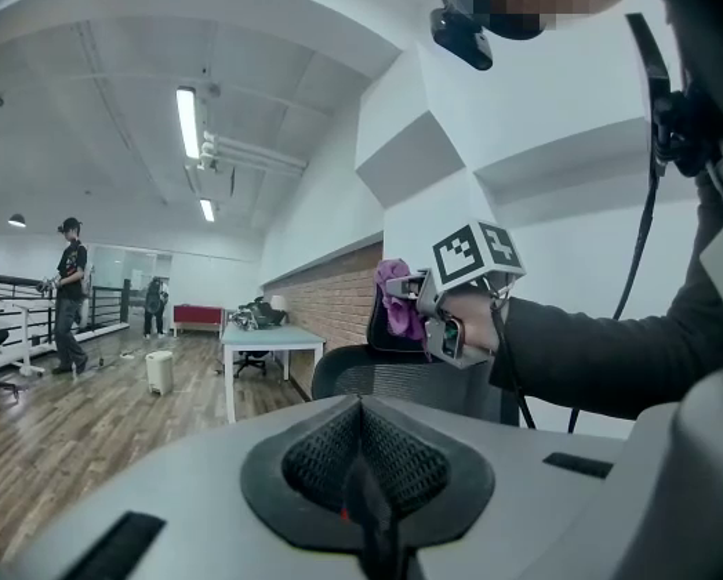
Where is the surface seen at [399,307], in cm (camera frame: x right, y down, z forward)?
(6.3, 2.8, 34.0)

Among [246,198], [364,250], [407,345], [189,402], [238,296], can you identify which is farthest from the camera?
[238,296]

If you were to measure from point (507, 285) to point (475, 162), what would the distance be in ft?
1.818

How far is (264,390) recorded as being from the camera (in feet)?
7.201

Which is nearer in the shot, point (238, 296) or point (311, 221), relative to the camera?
point (311, 221)

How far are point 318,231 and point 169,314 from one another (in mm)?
4631

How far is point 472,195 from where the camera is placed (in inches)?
21.56

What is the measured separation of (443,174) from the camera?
61.8 cm

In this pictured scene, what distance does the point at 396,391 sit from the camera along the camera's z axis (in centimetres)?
37.2

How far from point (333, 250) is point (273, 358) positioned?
2.722m

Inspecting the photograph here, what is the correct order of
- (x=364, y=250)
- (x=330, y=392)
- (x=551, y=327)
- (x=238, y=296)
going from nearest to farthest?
(x=551, y=327), (x=330, y=392), (x=364, y=250), (x=238, y=296)

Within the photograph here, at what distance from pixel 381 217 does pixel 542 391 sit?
968 millimetres

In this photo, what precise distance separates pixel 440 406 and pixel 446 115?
0.828 m

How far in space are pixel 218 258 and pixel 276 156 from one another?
3.157m

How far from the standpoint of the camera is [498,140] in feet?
1.583

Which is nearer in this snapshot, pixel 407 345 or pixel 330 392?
pixel 330 392

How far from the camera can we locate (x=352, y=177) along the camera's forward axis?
52.32 inches

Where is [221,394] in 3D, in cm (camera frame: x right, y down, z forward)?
(-156.7, 116.2, 191.6)

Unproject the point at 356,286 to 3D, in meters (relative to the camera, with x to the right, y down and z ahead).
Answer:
(-0.033, -0.024, 1.403)

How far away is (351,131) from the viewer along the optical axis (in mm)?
1445

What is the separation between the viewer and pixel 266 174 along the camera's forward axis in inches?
110.28

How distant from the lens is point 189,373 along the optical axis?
7.430ft

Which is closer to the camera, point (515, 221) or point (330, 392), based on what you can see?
point (330, 392)
